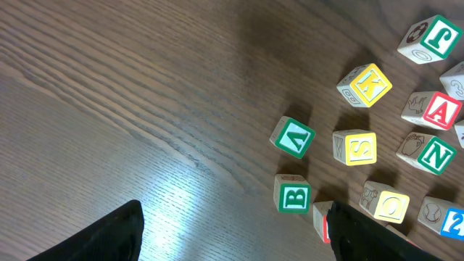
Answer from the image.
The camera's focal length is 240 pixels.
(1) If the green-edged cube at (292, 136) were moved to the opposite side of the gripper, would it then be to the left of the gripper from the camera's view?
Solution: Yes.
(2) To stop the yellow block at (371, 84) from being pushed sideways into the green-edged cube at (292, 136), which side of the yellow block at (371, 84) should a stopper go on, right or left, as the camera sees it?
Solution: Left.
(3) If you cut the photo in half but wanted to keep the yellow block at (371, 84), which half would you keep, left or right?
Solution: Right.
